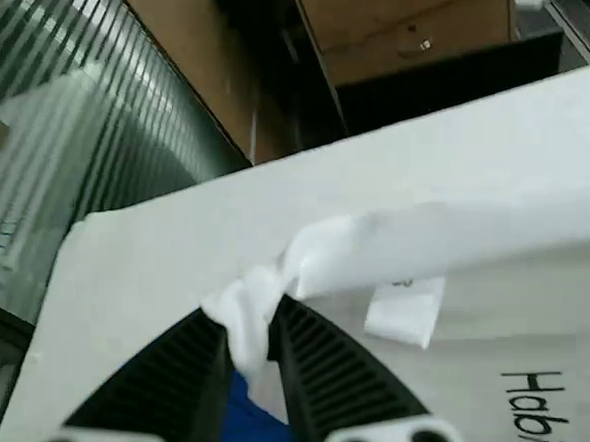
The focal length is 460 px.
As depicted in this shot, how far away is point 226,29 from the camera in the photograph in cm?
178.2

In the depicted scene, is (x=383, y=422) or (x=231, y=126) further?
(x=231, y=126)

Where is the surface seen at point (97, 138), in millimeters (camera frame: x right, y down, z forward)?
(-426, -179, 982)

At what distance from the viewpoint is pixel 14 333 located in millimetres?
615

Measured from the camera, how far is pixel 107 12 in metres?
1.12

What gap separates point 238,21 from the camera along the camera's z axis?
1.93 m

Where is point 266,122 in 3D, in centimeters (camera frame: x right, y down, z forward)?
(-12.1, -41.9, 195.3)

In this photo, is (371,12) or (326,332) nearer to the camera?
(326,332)

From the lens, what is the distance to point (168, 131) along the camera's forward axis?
1.25 metres

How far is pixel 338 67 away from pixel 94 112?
1.10 metres

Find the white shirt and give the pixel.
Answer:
(488, 233)

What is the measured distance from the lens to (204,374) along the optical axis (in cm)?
9.4

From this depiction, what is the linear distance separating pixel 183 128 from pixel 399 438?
4.384 ft

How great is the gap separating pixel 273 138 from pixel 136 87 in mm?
894

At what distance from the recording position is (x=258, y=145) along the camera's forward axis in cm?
180.4

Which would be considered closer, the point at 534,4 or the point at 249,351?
the point at 249,351

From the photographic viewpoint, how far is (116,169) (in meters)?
1.01

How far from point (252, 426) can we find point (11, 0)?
0.90 metres
